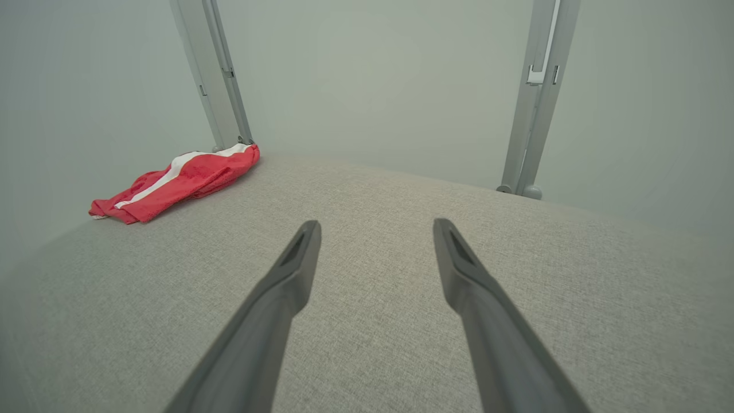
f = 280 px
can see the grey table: yes
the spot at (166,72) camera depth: 88.4 cm
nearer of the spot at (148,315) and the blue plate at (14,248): not in the image
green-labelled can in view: no
